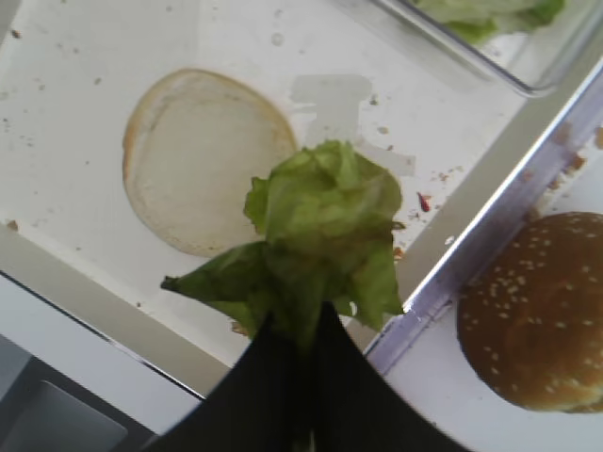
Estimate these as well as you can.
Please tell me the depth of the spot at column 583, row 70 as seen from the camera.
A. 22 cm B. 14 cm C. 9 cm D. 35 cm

A

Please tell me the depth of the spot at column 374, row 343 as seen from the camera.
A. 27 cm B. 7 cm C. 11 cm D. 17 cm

A

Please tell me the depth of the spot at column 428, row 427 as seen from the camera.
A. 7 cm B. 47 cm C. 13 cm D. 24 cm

A

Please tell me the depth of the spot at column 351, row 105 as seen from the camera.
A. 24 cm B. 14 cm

A

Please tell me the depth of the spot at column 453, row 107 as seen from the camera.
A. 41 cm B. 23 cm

B

